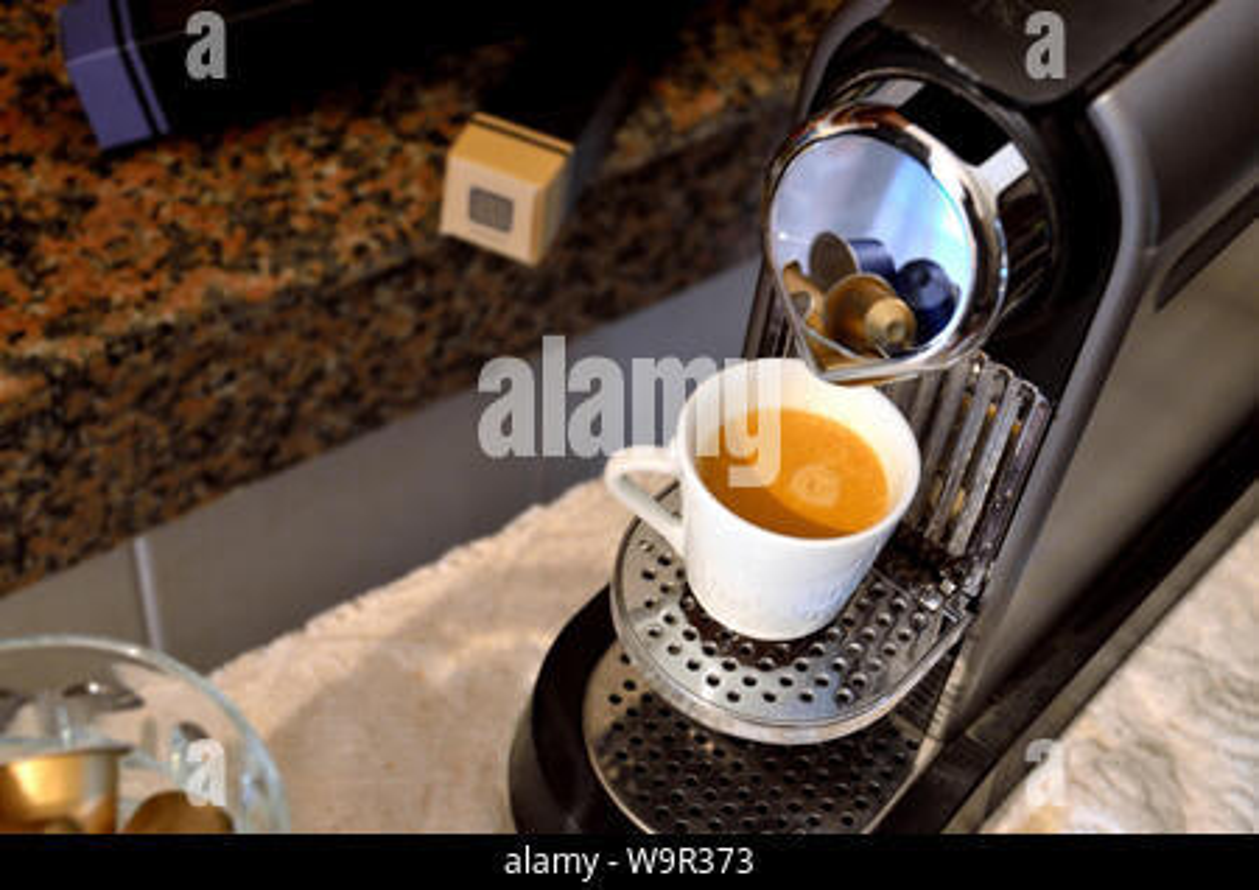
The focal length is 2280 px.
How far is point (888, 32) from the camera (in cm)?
52.8
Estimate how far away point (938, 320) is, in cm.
52.2
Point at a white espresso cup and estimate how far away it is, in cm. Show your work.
Pixel: (748, 549)
Opposite edges: (723, 622), (815, 379)
Span in pixels = √((815 - 723)² + (622 - 379)²) = 260 px
Actual span ≈ 6.8 cm
Distance from the camera = focal length · actual span / span in pixels = 2280 · 6.8 / 260 = 59.6 cm
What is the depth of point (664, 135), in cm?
76.9
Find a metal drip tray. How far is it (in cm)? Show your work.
Pixel: (787, 670)
Opposite edges: (619, 636), (947, 650)
Span in pixels = √((947 - 619)² + (650 - 636)²) = 328 px
Actual span ≈ 8.8 cm
Distance from the camera = focal length · actual span / span in pixels = 2280 · 8.8 / 328 = 61.2 cm
